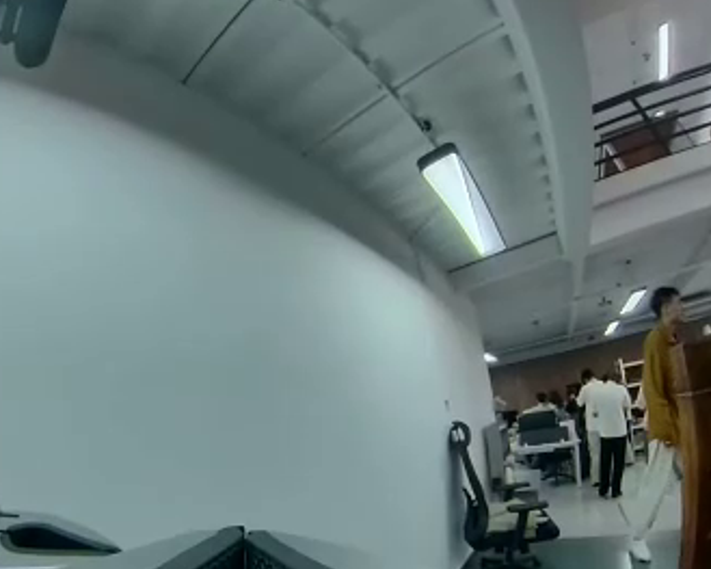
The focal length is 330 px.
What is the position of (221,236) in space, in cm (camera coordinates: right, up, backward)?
(-42.4, 17.0, -102.8)

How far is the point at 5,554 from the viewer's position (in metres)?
0.076

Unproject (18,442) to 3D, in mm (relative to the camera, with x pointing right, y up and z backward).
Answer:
(-603, -262, -338)

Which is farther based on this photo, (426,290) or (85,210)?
(426,290)

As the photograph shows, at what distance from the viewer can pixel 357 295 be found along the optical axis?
1677 millimetres

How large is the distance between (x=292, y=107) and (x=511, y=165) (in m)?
1.462

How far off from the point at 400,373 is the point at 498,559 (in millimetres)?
1610

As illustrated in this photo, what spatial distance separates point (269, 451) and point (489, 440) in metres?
2.864

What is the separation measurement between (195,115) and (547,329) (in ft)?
20.640

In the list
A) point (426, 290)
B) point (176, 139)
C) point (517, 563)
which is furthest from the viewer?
point (426, 290)

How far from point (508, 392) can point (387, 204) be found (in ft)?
17.187

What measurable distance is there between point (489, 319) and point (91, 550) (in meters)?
5.521

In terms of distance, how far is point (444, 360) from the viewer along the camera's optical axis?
2575 mm

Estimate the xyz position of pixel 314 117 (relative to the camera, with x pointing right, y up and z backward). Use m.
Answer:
(-0.161, 0.814, -1.599)

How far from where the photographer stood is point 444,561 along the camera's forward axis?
166.6cm

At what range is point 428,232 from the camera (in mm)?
2820

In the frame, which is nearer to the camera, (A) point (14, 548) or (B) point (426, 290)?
(A) point (14, 548)

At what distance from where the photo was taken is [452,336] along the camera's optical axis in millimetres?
2986

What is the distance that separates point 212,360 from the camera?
0.813 meters

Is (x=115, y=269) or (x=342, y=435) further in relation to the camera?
(x=342, y=435)

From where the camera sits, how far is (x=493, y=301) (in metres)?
4.642

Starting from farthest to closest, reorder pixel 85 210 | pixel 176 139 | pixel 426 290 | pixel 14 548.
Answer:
1. pixel 426 290
2. pixel 176 139
3. pixel 85 210
4. pixel 14 548

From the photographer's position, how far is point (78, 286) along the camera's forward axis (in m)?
0.570
